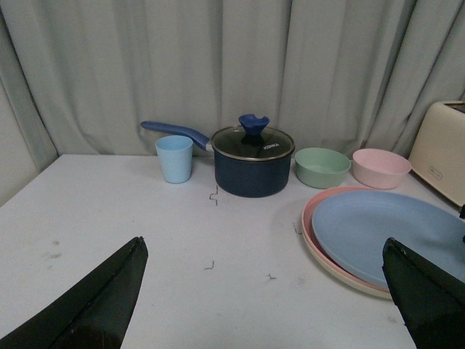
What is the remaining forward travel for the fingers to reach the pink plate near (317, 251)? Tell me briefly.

About 0.226 m along the axis.

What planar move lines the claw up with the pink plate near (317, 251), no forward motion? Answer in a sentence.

Slide 0.112 m right and 0.224 m down.

